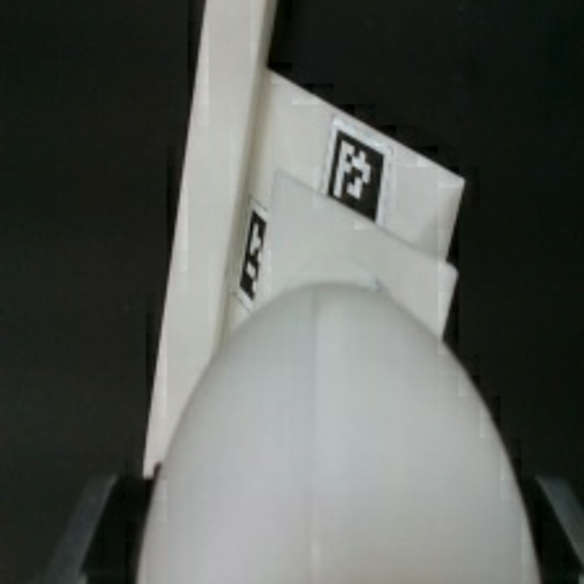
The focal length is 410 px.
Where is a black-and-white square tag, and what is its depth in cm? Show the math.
Position in the image: (355, 170)
Opposite edges: (326, 165), (385, 175)
Apparent span = √((385 − 326)² + (175 − 165)²) = 60 px
True span ≈ 2.4 cm
Depth = focal length × true span / apparent span = 410 × 2.4 / 60 = 16.4 cm
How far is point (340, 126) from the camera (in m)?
0.167
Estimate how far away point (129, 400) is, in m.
0.201
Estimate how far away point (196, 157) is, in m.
0.154
